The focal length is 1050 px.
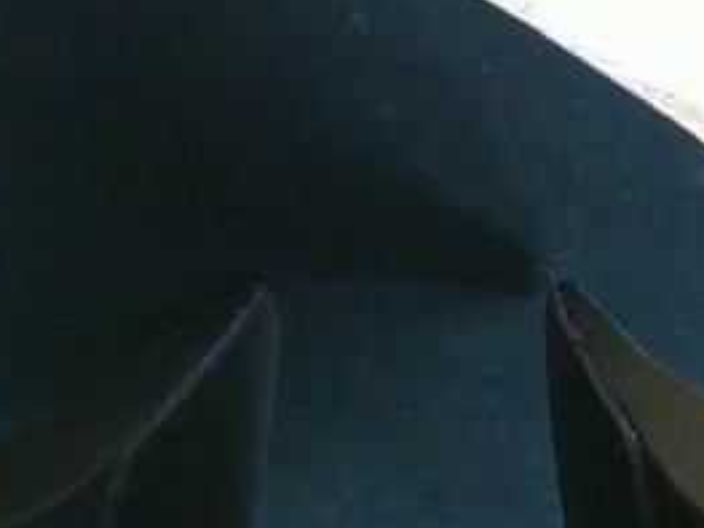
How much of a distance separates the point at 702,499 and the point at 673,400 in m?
0.026

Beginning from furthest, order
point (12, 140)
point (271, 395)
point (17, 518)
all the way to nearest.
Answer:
point (271, 395) → point (12, 140) → point (17, 518)

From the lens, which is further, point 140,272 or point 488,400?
point 488,400

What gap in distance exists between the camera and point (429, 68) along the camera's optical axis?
0.467 feet

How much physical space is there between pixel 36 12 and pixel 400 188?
0.175 ft

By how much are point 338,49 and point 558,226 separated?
46 mm

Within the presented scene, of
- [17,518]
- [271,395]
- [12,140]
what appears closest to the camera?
[17,518]

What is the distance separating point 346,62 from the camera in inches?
5.46

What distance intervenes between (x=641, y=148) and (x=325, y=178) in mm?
50

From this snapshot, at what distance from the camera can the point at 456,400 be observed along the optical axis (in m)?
0.172

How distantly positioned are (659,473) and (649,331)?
9.8 cm

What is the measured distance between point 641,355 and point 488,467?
0.072m

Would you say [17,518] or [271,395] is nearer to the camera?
[17,518]

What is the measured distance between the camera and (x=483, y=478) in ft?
0.595

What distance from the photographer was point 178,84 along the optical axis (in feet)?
0.442

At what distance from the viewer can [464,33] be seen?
0.143 metres

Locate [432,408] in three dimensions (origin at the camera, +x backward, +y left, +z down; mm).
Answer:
(-172, -13, 23)

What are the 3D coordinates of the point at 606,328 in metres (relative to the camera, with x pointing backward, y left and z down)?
(-0.125, -0.031, 0.008)

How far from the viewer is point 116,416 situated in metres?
0.100

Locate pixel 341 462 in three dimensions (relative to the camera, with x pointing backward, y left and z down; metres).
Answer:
(-0.173, 0.001, 0.032)

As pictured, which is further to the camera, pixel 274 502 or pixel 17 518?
pixel 274 502

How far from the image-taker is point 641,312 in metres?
0.173

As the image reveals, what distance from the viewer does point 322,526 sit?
0.583ft
